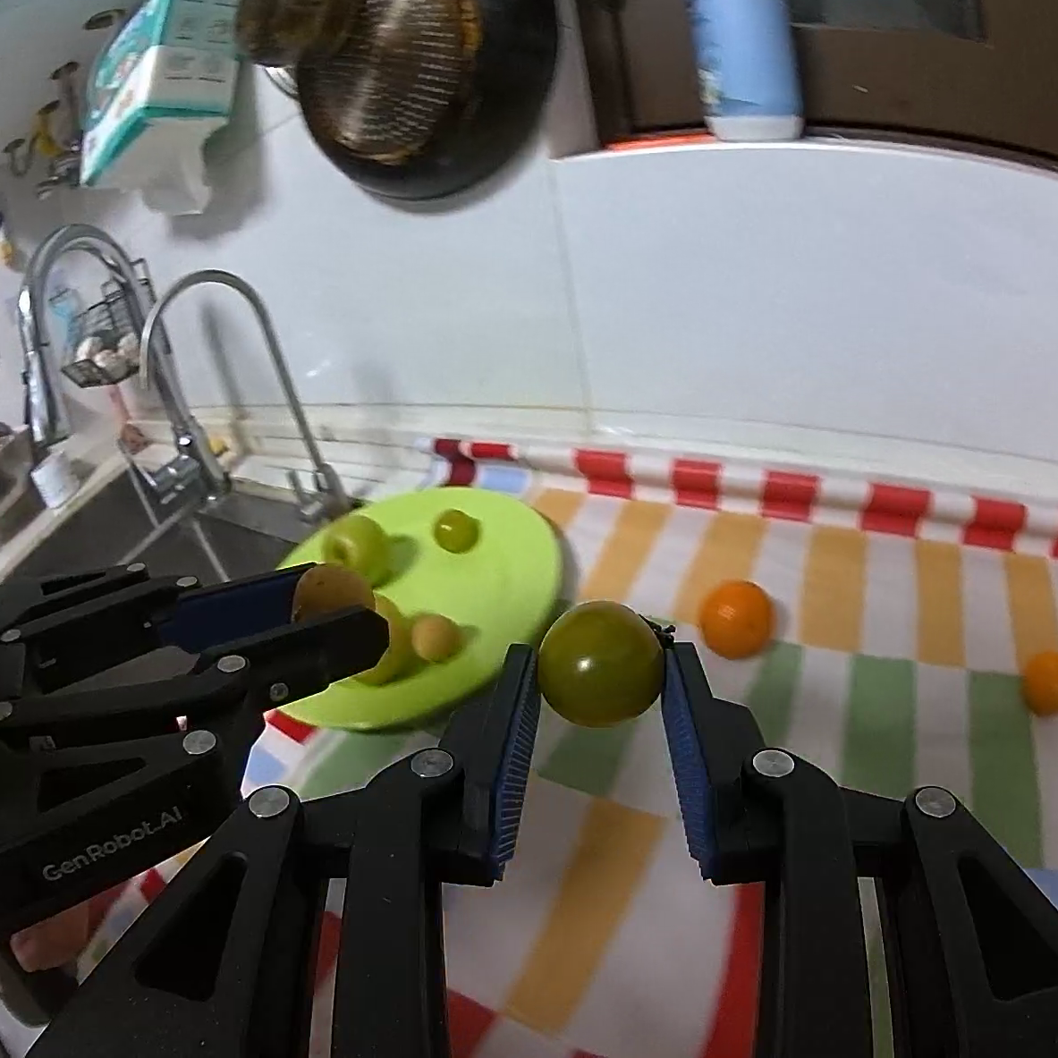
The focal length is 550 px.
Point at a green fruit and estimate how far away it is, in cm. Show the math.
Pixel: (599, 660)
Endpoints: (537, 664), (663, 664)
Span in the image = 663 - 537 = 126 px
Real span ≈ 2.7 cm
Depth = focal length × real span / span in the image = 550 × 2.7 / 126 = 11.8 cm
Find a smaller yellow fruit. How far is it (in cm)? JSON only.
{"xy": [1046, 684], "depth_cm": 20.1}
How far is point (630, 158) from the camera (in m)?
0.289
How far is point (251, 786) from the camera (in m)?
0.233
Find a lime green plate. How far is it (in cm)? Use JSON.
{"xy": [500, 588], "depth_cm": 34.2}
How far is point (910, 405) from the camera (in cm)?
31.1
